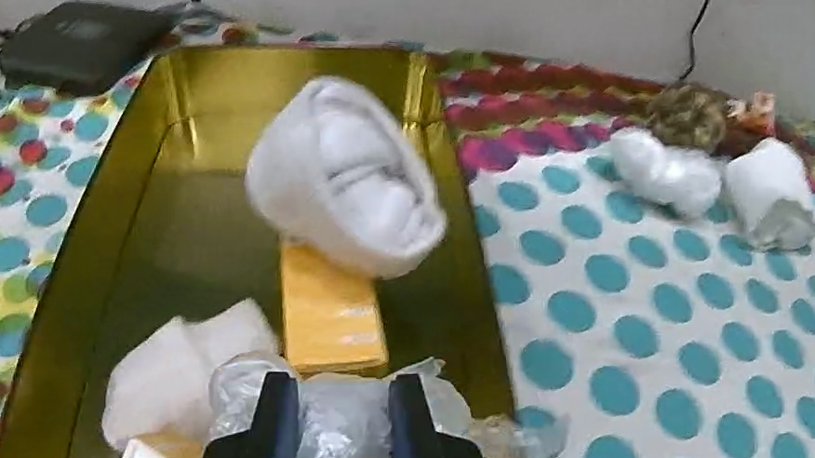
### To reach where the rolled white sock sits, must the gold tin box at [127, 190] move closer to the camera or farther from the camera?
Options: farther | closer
closer

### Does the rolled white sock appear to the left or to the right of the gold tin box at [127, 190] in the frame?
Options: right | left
right

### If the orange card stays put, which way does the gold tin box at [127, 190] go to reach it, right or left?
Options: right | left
right

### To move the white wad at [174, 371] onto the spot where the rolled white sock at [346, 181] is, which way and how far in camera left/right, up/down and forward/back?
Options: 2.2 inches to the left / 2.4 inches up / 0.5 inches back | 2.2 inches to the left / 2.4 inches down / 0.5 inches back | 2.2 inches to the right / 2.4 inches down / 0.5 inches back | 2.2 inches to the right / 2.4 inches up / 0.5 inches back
2.2 inches to the right / 2.4 inches up / 0.5 inches back

